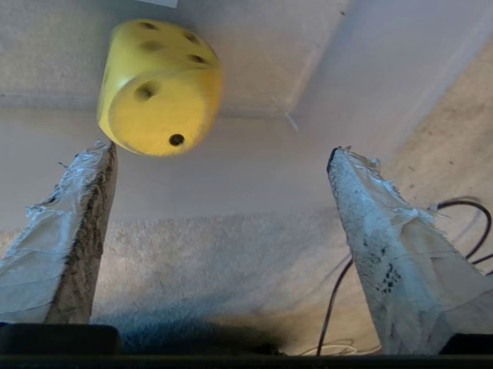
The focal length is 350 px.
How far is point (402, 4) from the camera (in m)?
0.207
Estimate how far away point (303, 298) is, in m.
0.544
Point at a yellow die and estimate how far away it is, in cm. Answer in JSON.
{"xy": [160, 86], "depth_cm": 14.3}
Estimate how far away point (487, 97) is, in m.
0.317
